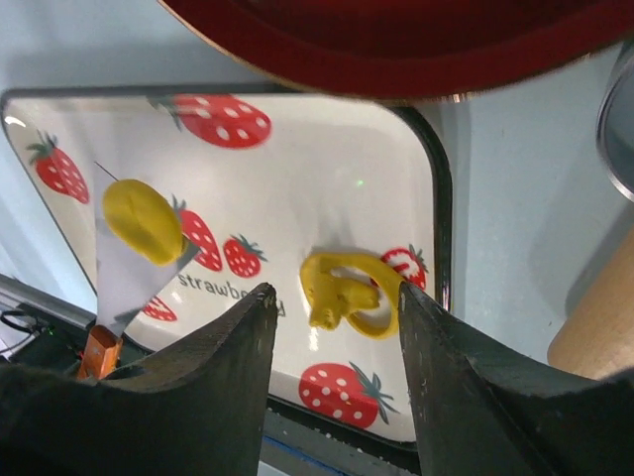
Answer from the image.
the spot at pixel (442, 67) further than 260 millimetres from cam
no
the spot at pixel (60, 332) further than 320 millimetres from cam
yes
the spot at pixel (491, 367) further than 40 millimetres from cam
yes
